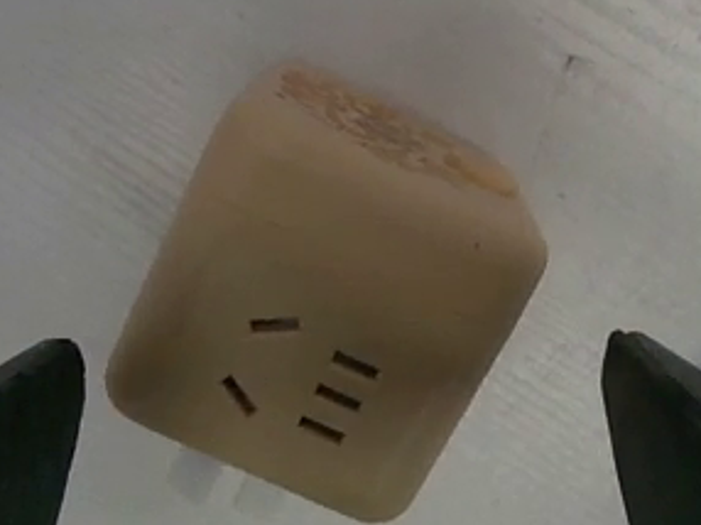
Input: Pixel (378, 38) or the beige cube socket at pixel (329, 293): which one is nearer the camera?
Output: Pretty sure it's the beige cube socket at pixel (329, 293).
Input: Pixel (270, 349) or pixel (62, 52): which one is nearer the camera?
Output: Pretty sure it's pixel (270, 349).
Input: Pixel (457, 457) or pixel (481, 74): which one is nearer the camera?
Output: Pretty sure it's pixel (481, 74).
Input: Tell me the distance from the viewpoint to pixel (481, 457). Give it in millimetres.
Output: Roughly 220 mm.
Input: Where along the depth axis is pixel (55, 114), counting from the camera (millimetres)?
Output: Depth: 198 mm.
Input: Can you measure pixel (481, 457) to pixel (378, 38) (millimetres)?
Output: Around 97 mm, point to point.
Input: Estimate the distance that separates the beige cube socket at pixel (329, 293) and pixel (481, 74). Give it in millimetres.
Output: Around 68 mm.
